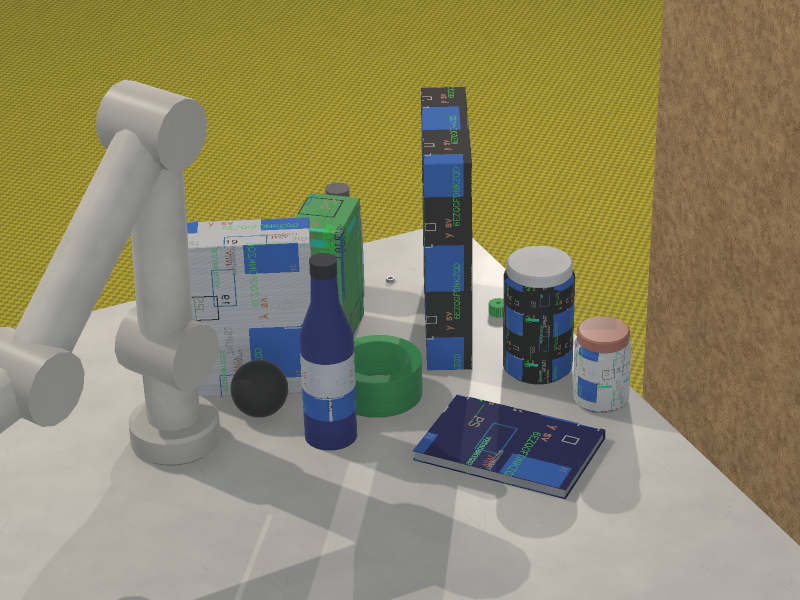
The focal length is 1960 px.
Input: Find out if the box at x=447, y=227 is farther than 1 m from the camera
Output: Yes
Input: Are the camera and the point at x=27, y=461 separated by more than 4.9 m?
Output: No
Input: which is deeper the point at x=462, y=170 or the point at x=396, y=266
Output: point at x=396, y=266
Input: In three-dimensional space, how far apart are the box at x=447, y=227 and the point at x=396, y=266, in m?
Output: 0.32
